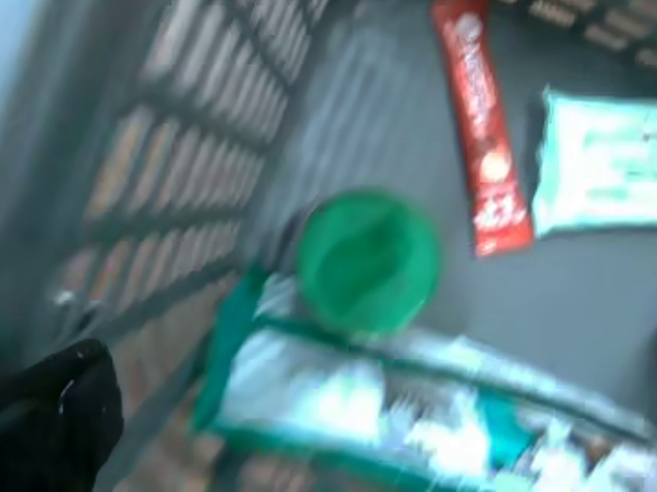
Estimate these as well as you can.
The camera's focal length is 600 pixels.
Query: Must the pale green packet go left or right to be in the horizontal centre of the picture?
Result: left
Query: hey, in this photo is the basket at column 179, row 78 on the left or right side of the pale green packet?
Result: left
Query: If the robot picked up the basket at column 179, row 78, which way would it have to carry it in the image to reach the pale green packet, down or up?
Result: down
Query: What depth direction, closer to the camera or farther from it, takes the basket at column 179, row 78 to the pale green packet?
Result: farther
